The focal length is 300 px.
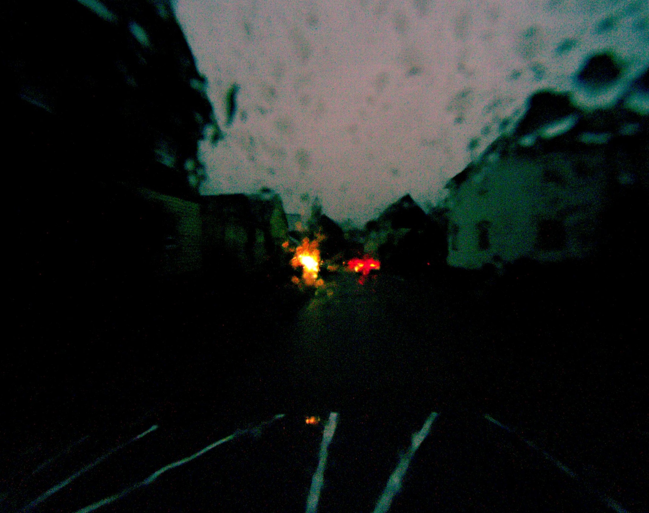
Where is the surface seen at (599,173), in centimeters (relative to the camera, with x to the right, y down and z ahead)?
(994, -298, 1050)

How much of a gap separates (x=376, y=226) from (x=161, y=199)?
140 ft

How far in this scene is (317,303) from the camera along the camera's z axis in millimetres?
11659

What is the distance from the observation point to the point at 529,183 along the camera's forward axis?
11.4 metres

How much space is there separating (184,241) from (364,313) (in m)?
7.11

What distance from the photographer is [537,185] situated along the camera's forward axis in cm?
1131

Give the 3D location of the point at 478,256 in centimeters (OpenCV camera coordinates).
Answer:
(735, 3, 1390)

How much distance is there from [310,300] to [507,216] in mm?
8707

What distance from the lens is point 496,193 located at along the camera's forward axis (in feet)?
40.0

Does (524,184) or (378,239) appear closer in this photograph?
(524,184)

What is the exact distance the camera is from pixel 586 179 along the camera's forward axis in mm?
10657

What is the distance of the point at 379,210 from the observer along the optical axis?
39.1 m

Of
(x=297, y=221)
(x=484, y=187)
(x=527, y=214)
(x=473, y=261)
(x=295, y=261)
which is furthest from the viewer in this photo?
(x=297, y=221)

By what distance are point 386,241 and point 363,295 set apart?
2756 cm

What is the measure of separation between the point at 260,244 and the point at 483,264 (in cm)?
1419

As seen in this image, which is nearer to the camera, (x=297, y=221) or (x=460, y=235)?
(x=460, y=235)

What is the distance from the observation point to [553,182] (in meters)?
11.4

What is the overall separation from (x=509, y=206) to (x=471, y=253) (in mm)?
3503

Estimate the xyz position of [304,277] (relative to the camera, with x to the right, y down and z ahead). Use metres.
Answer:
(-1.79, 1.99, 27.38)

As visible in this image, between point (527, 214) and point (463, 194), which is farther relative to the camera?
point (463, 194)

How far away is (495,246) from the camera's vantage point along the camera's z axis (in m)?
12.3

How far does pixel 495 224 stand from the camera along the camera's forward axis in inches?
486

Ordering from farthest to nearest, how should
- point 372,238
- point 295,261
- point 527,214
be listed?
point 372,238
point 295,261
point 527,214
